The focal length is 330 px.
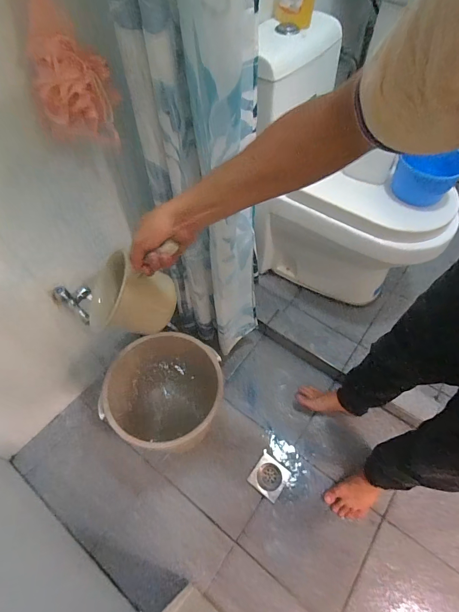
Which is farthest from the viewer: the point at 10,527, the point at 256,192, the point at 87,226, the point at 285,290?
the point at 285,290

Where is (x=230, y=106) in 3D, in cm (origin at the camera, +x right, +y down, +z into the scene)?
(0.1, -29.9, 49.8)

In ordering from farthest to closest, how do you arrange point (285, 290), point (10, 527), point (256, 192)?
1. point (285, 290)
2. point (10, 527)
3. point (256, 192)

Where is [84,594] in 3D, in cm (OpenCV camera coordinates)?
(-34.3, 68.0, 78.6)

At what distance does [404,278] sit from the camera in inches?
48.93

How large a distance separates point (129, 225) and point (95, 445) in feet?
2.17

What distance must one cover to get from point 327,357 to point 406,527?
1.643ft

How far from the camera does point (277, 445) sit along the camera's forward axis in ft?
3.35

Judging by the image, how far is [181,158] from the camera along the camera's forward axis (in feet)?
1.92

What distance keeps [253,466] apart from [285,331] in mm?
452

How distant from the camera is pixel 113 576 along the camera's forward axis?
825mm

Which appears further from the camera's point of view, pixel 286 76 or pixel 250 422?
pixel 250 422

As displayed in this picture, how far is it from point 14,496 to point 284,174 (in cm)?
106.5

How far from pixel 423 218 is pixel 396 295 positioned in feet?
1.27

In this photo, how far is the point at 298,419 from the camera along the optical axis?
1.07 metres

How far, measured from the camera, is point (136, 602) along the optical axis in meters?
0.79

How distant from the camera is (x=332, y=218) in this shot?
950 millimetres

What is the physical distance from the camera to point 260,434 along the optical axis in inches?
40.98

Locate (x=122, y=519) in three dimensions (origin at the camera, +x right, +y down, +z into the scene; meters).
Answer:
(-0.285, 0.564, 0.881)

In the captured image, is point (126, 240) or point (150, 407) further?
point (150, 407)

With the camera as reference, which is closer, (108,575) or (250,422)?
(108,575)

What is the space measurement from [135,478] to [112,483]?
6.6 cm

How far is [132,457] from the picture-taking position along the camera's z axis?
0.98 m
